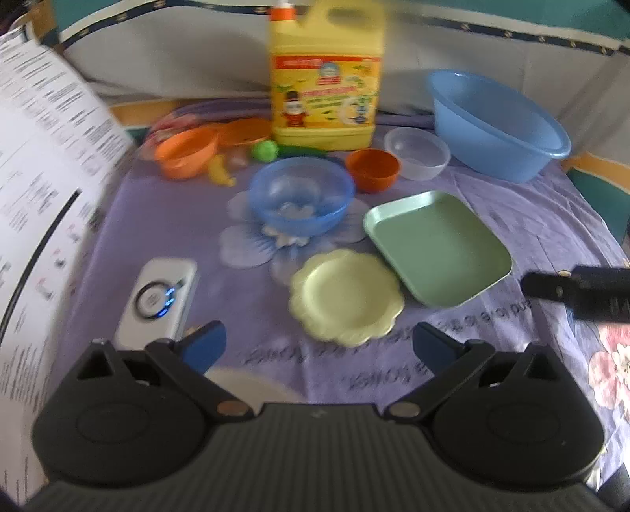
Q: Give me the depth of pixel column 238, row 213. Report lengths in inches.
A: 12.9 inches
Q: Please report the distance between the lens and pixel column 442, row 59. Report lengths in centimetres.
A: 43.3 centimetres
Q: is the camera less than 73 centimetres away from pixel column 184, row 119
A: yes
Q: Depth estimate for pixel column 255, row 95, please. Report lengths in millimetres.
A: 428 millimetres
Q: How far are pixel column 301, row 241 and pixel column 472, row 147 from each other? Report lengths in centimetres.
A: 29.0 centimetres
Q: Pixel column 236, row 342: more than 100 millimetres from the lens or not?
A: yes
